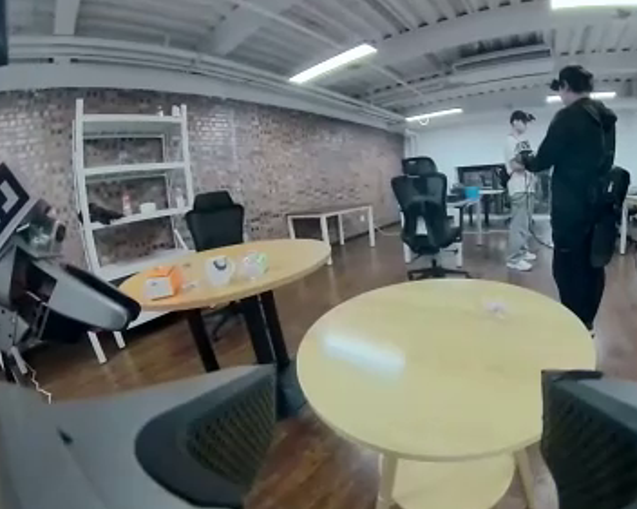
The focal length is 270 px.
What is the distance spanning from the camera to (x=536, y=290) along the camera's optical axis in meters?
1.867

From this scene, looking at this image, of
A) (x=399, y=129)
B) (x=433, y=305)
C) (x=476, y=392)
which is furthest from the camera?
(x=399, y=129)

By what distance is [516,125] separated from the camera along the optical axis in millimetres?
2212

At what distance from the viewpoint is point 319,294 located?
9.372 ft

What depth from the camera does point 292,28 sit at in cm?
272.4

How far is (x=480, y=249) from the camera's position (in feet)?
11.175

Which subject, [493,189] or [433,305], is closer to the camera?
[433,305]

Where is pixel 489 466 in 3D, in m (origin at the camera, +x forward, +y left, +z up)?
(0.539, -0.413, -0.594)

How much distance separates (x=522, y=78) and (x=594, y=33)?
5.008ft

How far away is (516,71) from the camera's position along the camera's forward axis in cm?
269.9

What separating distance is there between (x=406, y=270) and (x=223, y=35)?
3.347m

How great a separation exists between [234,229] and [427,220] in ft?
5.697

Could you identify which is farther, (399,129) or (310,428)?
(399,129)

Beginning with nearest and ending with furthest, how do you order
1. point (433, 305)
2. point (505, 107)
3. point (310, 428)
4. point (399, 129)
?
1. point (433, 305)
2. point (310, 428)
3. point (505, 107)
4. point (399, 129)

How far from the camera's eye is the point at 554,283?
6.193ft

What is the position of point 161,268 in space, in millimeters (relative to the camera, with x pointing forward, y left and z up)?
(987, 566, -55)

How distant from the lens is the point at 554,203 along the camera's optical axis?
1057 mm

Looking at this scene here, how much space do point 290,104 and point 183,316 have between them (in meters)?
3.342

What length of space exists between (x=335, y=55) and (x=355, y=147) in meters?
2.987

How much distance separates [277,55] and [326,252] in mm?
3569

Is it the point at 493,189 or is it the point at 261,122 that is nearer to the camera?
the point at 261,122

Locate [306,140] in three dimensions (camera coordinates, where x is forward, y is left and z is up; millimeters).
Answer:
(4438, 258, 1883)

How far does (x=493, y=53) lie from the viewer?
2.611 m
